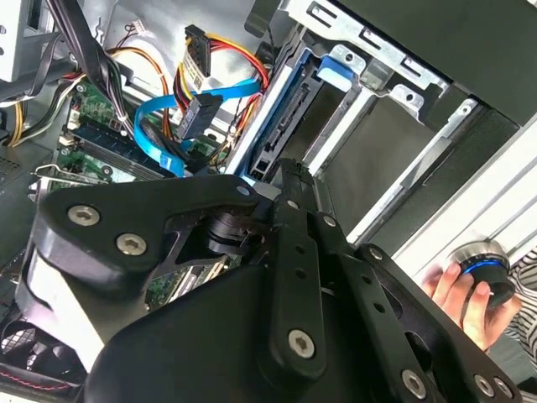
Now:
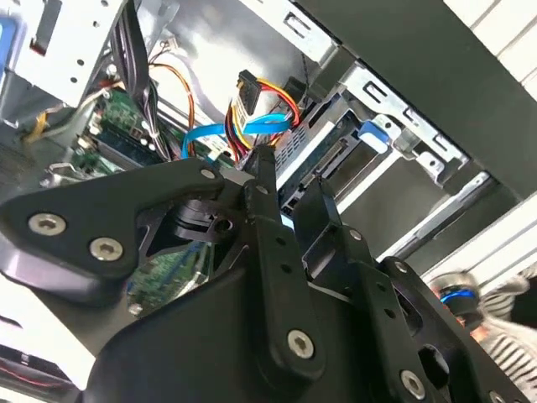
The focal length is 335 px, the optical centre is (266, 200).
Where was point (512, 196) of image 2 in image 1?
[508, 123]
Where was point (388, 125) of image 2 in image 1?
[349, 57]
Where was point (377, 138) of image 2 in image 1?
[340, 74]
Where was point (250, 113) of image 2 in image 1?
[206, 74]
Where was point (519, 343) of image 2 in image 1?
out of view
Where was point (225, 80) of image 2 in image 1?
hidden
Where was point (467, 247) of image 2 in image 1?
[487, 211]
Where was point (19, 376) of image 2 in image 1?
[23, 382]
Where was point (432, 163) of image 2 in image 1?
[409, 97]
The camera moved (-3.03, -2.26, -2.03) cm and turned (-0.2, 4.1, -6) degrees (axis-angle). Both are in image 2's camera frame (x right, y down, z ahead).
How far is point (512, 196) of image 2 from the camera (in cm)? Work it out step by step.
Match in image 1: (508, 123)
Lens distortion: small
With the camera's turn undone = (508, 123) rotated by (0.2, -4.1, 6) degrees = (480, 149)
Parallax in y = 149 - 196 = -47 px
Pixels from centre = 149 - 200 = -51 px
Depth = (focal length × move down - pixels from centre × move ahead) / parallax = (335 × (-2.26) - (-51) × (-2.03)) / (-47) = (-757.1 - 103.53) / (-47) = -860.63 / (-47) = 18.3 cm
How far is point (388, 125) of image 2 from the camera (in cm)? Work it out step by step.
Match in image 1: (349, 57)
Lens distortion: small
With the camera's turn undone = (349, 57) rotated by (0.2, -4.1, 6) degrees = (338, 66)
Parallax in y = 66 - 125 = -59 px
Pixels from centre = 66 - 200 = -134 px
Depth = (focal length × move down - pixels from centre × move ahead) / parallax = (335 × (-2.26) - (-134) × (-2.03)) / (-59) = (-757.1 - 272.02) / (-59) = -1029.12 / (-59) = 17.4 cm
